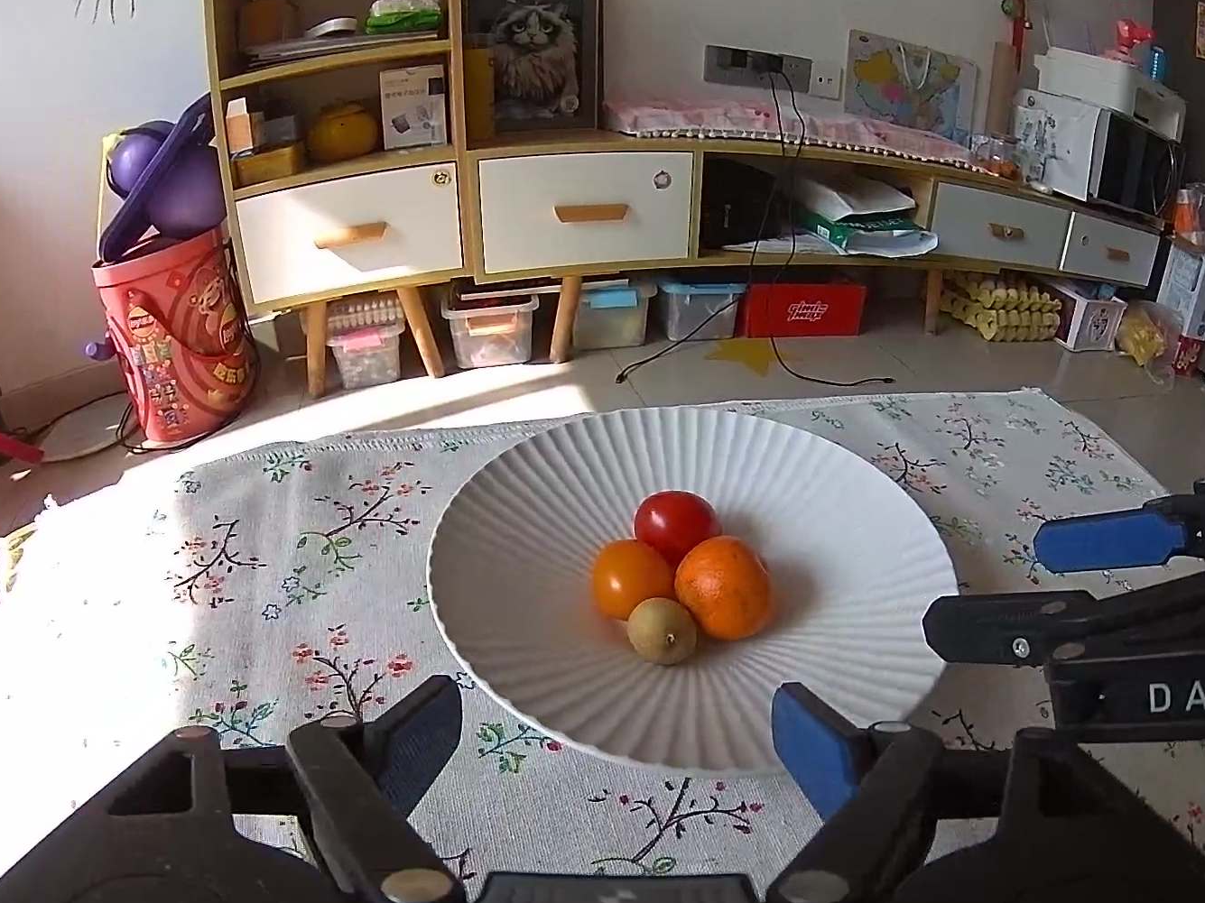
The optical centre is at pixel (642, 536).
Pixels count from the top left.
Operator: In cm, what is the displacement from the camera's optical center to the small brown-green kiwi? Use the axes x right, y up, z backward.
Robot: (1.5, -3.2, -24.1)
